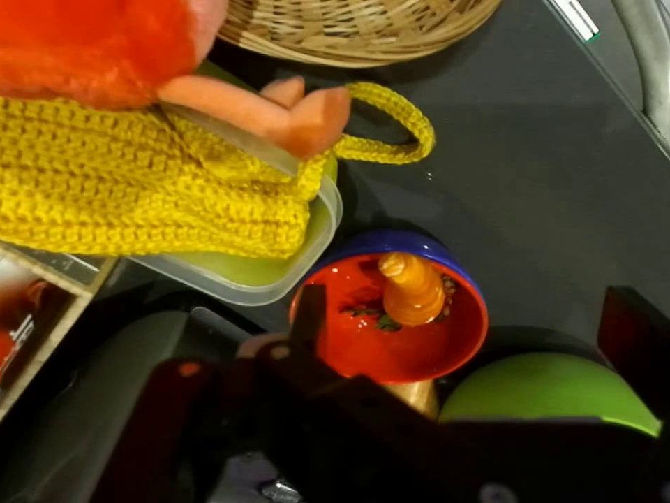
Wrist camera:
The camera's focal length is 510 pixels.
the dark counter @ (x=530, y=209) or pixel (x=247, y=393) nearer to camera
[A] the dark counter @ (x=530, y=209)
[B] pixel (x=247, y=393)
Answer: B
Distance between pixel (x=620, y=324) and pixel (x=162, y=181) please
[A] 38 cm
[B] 22 cm
Answer: B
Okay, pixel (x=109, y=439) versus pixel (x=537, y=26): which one's closer to the camera?
[A] pixel (x=109, y=439)
[B] pixel (x=537, y=26)
Answer: B
How far away from the viewer does pixel (x=22, y=346) sit?
[A] 158 cm
[B] 56 cm
[C] 94 cm
[D] 33 cm
Answer: D
Give me the range from the camera to pixel (x=342, y=385).
[A] 3 cm
[B] 5 cm
[C] 10 cm
Answer: C
